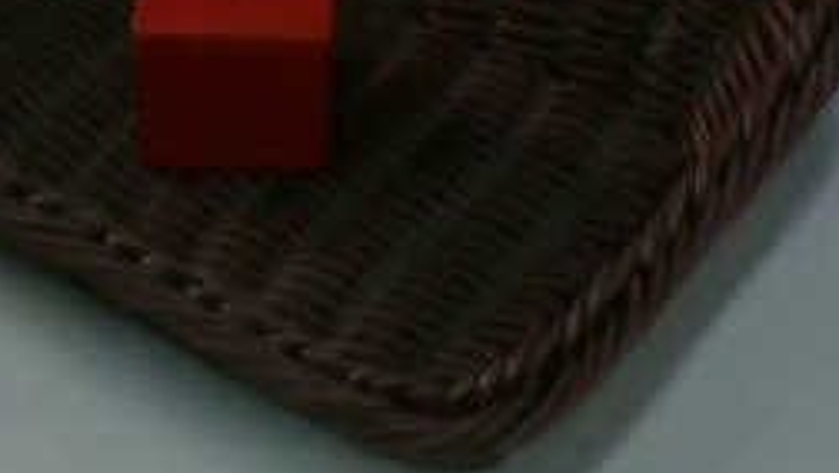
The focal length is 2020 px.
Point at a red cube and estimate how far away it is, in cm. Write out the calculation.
Location: (238, 4)
Edge pixels: (138, 39), (331, 39)
Apparent size = 331 - 138 = 193 px
True size: about 4.8 cm
Depth = focal length * true size / apparent size = 2020 * 4.8 / 193 = 50.2 cm
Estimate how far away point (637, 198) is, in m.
0.53
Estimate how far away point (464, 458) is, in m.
0.43
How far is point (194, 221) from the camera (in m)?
0.53
